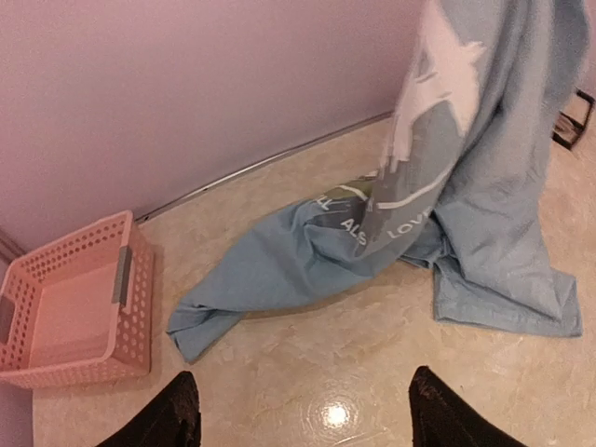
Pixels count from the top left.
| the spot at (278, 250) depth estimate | 14 inches |
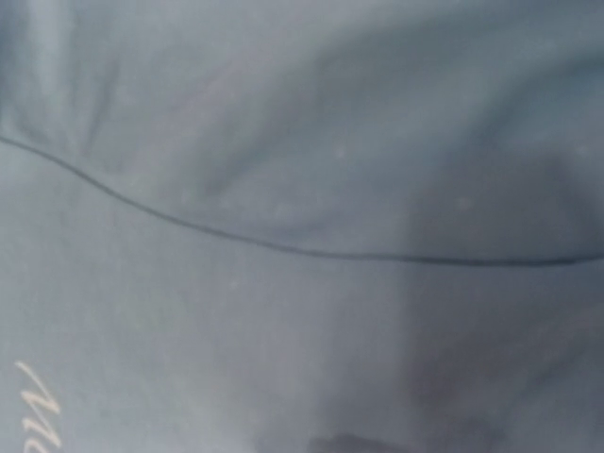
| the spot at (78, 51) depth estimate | 4 inches |
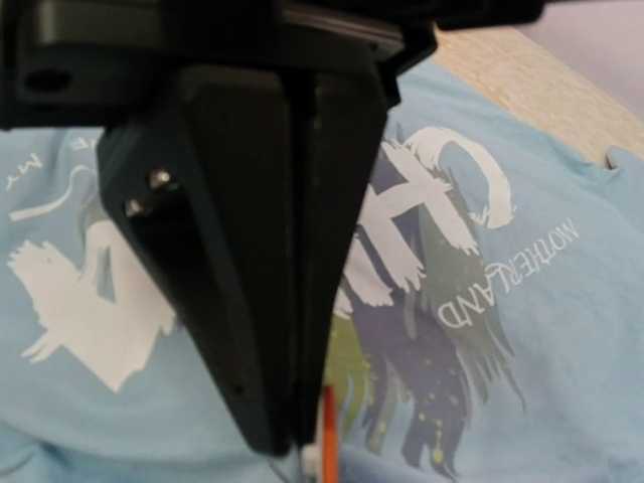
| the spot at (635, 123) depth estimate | 20 inches |
